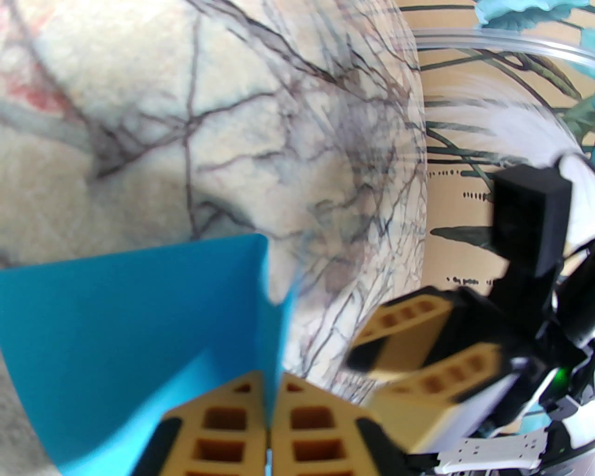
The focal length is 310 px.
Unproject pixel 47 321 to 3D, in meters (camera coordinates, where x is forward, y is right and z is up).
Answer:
(0.058, -0.055, -0.023)

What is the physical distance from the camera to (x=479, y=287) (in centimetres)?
56.0

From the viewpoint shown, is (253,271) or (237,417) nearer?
(237,417)

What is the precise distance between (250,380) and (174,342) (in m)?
0.028

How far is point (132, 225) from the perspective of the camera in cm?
7.9

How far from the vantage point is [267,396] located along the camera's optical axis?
0.071 meters

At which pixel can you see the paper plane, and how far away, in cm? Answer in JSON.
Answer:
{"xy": [130, 315], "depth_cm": 7.8}

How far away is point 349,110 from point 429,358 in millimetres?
167

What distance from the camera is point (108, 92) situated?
67 millimetres

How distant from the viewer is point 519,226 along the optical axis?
4.05 inches

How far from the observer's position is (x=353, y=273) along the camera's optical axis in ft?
0.731

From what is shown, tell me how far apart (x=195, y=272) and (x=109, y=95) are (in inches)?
2.36

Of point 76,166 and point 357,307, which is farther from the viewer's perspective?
point 357,307

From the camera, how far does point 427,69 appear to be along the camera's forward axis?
54.0 centimetres

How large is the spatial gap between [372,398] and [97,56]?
0.149m

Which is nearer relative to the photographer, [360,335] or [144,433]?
[144,433]

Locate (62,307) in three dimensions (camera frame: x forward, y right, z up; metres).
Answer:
(0.062, -0.051, -0.020)

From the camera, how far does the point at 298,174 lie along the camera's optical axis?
0.146 metres
